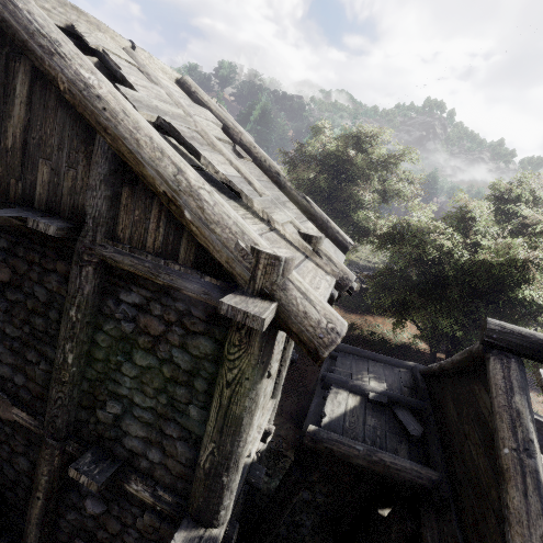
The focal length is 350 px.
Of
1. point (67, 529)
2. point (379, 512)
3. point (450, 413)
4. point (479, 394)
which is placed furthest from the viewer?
point (379, 512)

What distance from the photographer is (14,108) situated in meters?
4.47

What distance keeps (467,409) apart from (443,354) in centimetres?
1205

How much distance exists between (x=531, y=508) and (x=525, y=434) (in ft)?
2.73

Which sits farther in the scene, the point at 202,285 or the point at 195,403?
the point at 195,403

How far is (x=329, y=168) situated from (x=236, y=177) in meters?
15.2

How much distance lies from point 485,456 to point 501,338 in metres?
1.67

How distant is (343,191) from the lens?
57.3 ft

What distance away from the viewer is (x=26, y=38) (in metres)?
4.06

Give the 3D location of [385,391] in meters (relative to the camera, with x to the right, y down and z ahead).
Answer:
(2.67, 2.80, 8.81)

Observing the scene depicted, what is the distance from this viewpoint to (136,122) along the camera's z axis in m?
4.07

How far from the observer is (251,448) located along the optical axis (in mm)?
5702

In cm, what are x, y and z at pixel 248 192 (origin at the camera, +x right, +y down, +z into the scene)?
(-41, -137, 591)

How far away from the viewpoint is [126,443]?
15.7 feet

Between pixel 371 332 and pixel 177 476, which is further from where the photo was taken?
pixel 371 332

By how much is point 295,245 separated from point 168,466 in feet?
11.3

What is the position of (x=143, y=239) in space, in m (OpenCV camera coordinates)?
(-1.63, -0.41, 4.33)

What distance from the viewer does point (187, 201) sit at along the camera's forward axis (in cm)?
392

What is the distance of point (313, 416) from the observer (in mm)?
8067

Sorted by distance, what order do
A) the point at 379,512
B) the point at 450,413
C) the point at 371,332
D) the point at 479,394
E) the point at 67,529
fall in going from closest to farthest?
the point at 67,529, the point at 479,394, the point at 450,413, the point at 379,512, the point at 371,332

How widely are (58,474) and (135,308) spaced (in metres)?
2.80

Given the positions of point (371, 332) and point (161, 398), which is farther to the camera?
point (371, 332)

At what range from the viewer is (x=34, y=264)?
4853 mm
